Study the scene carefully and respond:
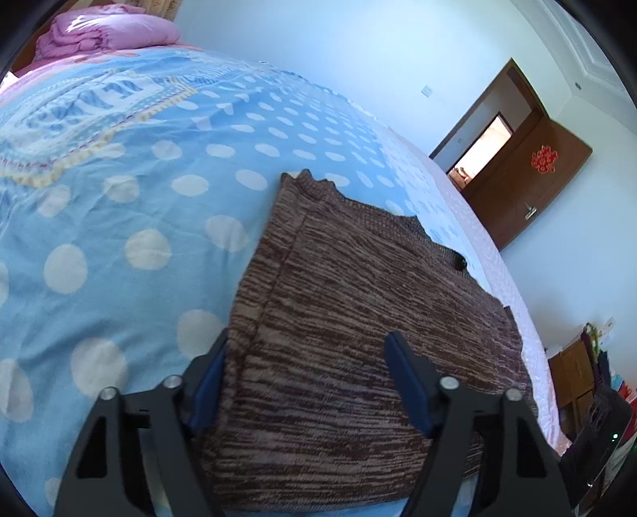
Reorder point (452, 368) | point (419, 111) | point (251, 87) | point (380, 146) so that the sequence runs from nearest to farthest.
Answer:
1. point (452, 368)
2. point (251, 87)
3. point (380, 146)
4. point (419, 111)

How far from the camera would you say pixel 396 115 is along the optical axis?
5.425 feet

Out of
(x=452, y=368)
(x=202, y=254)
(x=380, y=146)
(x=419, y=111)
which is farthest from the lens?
(x=419, y=111)

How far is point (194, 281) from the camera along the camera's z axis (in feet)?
0.390

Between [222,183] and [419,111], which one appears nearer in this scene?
[222,183]

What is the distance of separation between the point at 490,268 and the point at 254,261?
0.533m

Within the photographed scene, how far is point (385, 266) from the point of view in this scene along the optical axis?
19.3 centimetres

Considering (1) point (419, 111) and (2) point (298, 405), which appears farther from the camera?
(1) point (419, 111)

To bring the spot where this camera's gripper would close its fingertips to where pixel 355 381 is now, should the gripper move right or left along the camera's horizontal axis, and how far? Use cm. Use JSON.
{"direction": "right", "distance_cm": 2.3}

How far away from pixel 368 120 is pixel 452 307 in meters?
0.812

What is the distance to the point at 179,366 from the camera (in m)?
0.090

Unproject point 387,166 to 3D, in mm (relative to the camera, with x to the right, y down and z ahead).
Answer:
(143, -200, 414)

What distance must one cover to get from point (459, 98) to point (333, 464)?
2.478m

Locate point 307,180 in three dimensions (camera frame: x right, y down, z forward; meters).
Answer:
(-0.003, -0.081, 0.205)

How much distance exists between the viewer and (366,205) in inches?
9.47

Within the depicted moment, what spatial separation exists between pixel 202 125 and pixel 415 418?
0.303m

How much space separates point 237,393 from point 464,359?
7.18 inches

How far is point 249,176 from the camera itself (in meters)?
0.199

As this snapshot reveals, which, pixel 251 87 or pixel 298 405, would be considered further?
pixel 251 87

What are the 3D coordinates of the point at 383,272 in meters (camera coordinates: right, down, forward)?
(0.056, 0.000, 0.186)

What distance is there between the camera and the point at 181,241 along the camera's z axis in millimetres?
128

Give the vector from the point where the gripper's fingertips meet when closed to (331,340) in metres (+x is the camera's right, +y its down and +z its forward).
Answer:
(0.010, 0.001, -0.006)

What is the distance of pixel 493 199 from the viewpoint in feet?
6.375

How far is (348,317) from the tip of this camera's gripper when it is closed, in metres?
0.025

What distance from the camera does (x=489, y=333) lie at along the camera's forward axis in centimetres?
22.9

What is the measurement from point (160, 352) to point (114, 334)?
2.4 centimetres

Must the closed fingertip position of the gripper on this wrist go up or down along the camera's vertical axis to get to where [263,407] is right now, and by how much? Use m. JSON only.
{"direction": "down", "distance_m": 0.024}
